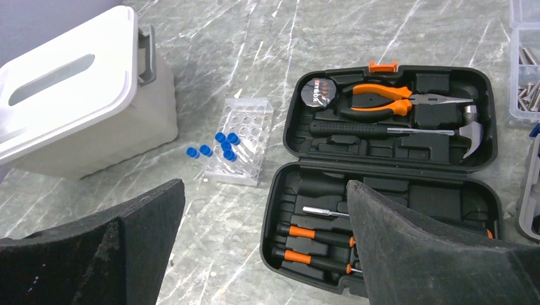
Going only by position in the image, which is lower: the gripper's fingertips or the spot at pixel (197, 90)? the gripper's fingertips
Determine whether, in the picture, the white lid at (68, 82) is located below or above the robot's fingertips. above
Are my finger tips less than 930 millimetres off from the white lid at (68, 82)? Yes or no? yes
